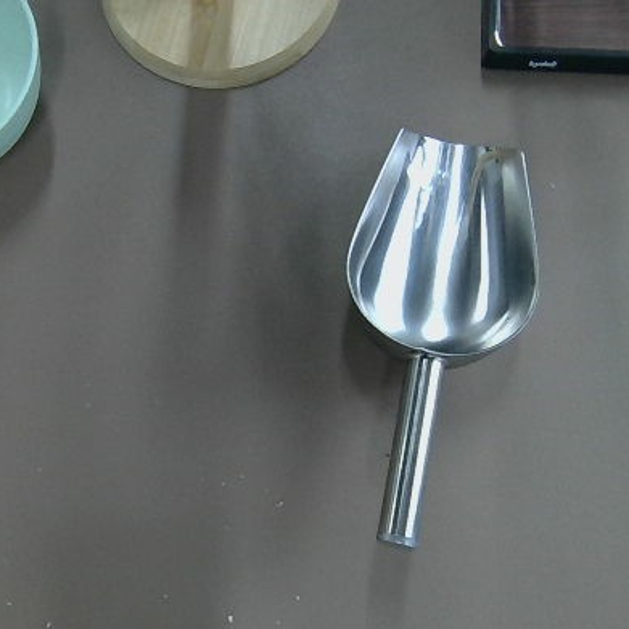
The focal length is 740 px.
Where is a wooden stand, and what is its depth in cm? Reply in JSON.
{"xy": [209, 44], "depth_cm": 44.6}
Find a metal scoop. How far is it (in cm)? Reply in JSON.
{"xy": [441, 258], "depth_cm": 40.1}
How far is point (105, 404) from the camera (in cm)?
41.8
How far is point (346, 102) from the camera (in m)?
0.44
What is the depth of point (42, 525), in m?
0.41
